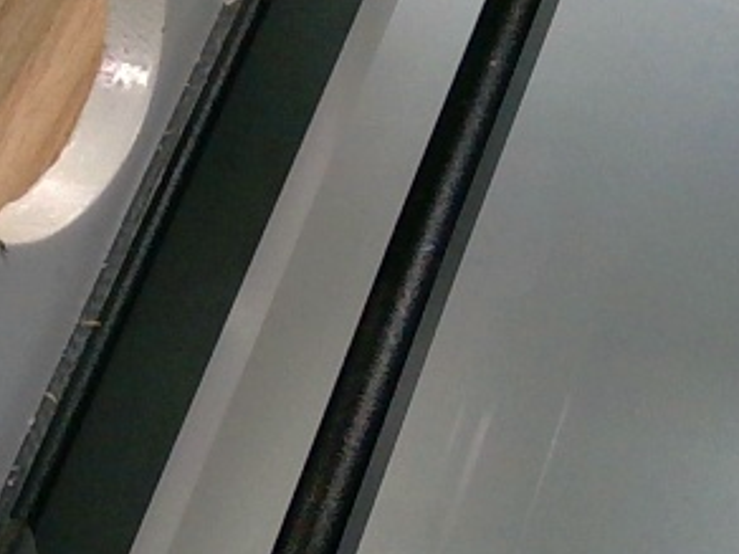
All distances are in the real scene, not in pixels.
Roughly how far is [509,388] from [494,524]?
40 millimetres

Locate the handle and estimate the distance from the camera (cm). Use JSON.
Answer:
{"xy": [423, 284], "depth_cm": 11.6}

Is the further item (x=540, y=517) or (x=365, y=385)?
(x=540, y=517)

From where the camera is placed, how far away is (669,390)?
28.3cm

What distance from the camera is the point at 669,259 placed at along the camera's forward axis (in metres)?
0.298

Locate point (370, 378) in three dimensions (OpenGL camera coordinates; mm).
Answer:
(0, -11, -112)

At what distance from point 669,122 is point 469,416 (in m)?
0.111

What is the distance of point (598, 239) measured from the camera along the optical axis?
30.4 centimetres

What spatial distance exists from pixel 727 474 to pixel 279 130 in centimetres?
18.7

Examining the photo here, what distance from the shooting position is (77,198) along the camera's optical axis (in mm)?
109

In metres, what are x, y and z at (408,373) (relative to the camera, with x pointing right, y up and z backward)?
(0.005, -0.011, -0.117)

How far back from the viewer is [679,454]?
10.83 inches

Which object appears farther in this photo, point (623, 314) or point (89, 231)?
point (623, 314)

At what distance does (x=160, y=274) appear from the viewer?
0.384 feet

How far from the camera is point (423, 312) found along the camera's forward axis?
11.6 cm

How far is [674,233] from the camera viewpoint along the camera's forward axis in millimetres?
301

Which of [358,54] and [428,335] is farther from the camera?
[358,54]

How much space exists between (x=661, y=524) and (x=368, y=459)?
0.597ft
